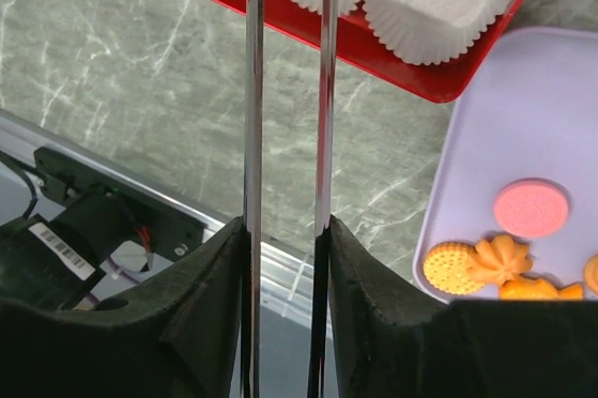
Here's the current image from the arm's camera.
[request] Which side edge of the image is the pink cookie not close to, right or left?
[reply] left
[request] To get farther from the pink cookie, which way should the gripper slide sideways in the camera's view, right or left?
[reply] left
